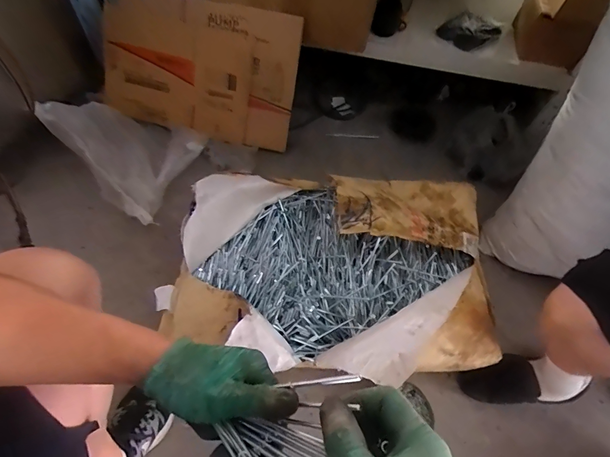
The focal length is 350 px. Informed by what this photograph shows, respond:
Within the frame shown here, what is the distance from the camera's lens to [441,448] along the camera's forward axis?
237mm

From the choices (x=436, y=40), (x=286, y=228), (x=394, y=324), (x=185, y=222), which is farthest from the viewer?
(x=436, y=40)

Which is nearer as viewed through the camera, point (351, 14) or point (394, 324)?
point (394, 324)

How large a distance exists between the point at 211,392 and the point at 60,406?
21.4 centimetres

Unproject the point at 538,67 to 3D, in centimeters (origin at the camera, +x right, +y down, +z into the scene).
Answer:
(69.8, -48.1, 105.0)

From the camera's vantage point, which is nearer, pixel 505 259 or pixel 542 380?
pixel 542 380

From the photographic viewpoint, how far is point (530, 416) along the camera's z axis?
0.76 metres

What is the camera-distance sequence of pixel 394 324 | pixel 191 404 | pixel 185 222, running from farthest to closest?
pixel 185 222
pixel 394 324
pixel 191 404

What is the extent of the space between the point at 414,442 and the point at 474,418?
65.8cm

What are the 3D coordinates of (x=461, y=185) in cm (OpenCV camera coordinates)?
(39.1, -10.8, 87.4)

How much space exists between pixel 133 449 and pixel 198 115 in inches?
33.99

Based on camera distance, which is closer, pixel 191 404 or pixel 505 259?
pixel 191 404

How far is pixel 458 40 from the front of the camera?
1.05 meters

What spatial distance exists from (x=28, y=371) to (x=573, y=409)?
97.8 centimetres

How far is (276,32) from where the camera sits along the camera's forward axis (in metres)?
1.00

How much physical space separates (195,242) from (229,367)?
1.830ft

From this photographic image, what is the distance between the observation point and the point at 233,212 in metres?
0.82

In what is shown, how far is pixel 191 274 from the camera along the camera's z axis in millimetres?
825

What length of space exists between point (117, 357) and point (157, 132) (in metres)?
0.94

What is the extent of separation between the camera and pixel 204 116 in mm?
1067

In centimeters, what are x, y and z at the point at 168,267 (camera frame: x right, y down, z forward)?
(-39.2, 11.2, 100.6)

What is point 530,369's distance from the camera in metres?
0.74

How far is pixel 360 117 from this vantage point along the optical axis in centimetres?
128.3
